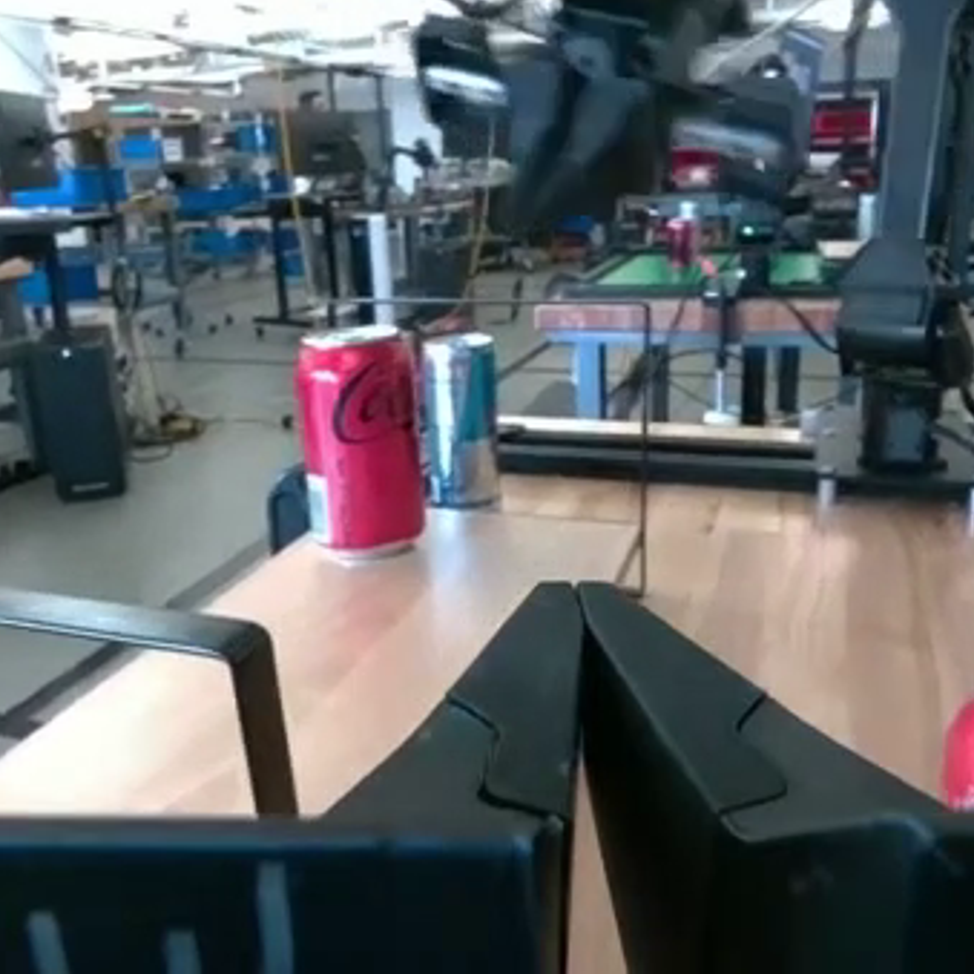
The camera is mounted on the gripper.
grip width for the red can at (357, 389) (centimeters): 7
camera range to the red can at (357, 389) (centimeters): 50
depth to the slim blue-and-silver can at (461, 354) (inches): 26
